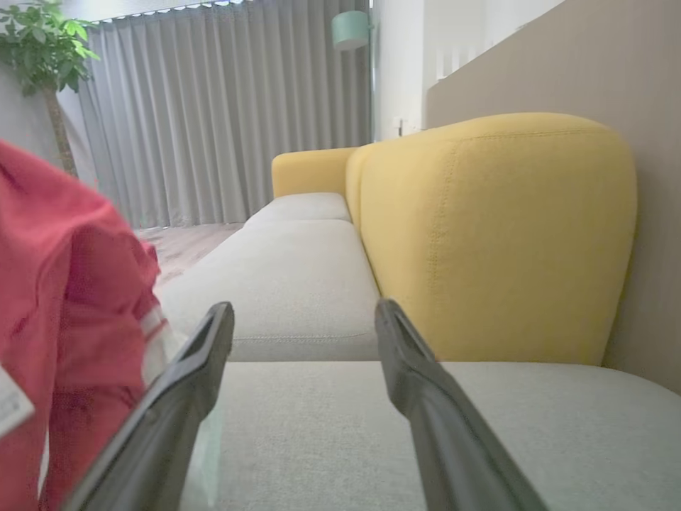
camera to the green plant at (40, 42) distance pls
A. 1.26 m B. 2.53 m
B.
camera to pixel (676, 326) distance pls
A. 1.02 m B. 0.49 m
B.
camera to the grey curtain at (214, 106) distance pls
A. 6.38 m B. 3.55 m C. 1.98 m
B.
camera to pixel (264, 309) distance pls
A. 0.67 m B. 1.48 m
A.
camera to pixel (115, 130) distance pls
A. 3.58 m B. 1.63 m C. 7.85 m D. 17.19 m
A.
camera to pixel (265, 40) distance pls
A. 6.30 m B. 3.43 m
B.
Q: distance between the green plant at (40, 42) and the grey curtain at (214, 106)?
A. 0.42 m B. 2.78 m C. 0.79 m D. 1.49 m
D.
In this picture, how far from the camera is pixel (27, 69)?
A. 2.58 m B. 3.73 m
A.
